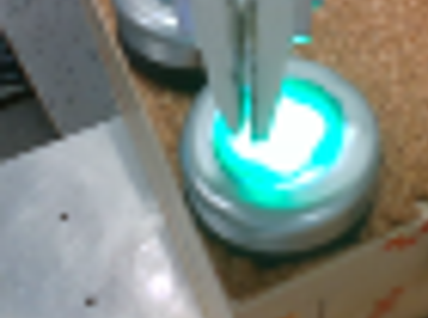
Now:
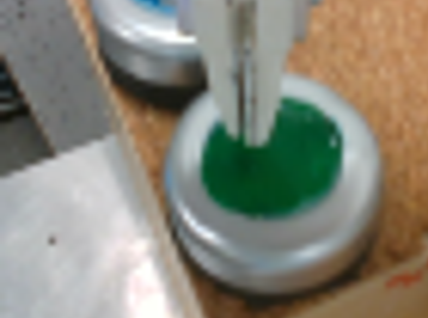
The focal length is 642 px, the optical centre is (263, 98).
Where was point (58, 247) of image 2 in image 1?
[69, 223]
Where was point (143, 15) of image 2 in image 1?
[159, 3]
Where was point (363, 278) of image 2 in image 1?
[363, 241]
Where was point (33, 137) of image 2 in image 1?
[40, 119]
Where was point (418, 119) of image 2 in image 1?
[415, 98]
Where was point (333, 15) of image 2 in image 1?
[337, 2]
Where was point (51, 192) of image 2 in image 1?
[63, 171]
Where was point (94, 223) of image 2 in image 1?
[105, 201]
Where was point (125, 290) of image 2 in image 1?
[135, 265]
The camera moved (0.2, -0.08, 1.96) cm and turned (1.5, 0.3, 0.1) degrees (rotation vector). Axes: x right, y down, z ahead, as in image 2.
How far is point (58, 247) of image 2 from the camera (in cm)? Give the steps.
Match in image 1: (69, 223)
Lens distortion: small
With the camera's turn undone = (69, 223) rotated by (-1.5, -0.3, -0.1) degrees = (64, 241)
Shift in x = 64 - 58 = 6 px, too small to triangulate
Depth ≈ 68.1 cm
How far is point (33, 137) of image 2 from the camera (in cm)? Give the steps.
Match in image 1: (40, 119)
Lens distortion: small
With the camera's turn undone = (40, 119) rotated by (-1.5, -0.3, -0.1) degrees = (36, 136)
Shift in x = 36 - 33 = 3 px, too small to triangulate
Depth ≈ 168.7 cm
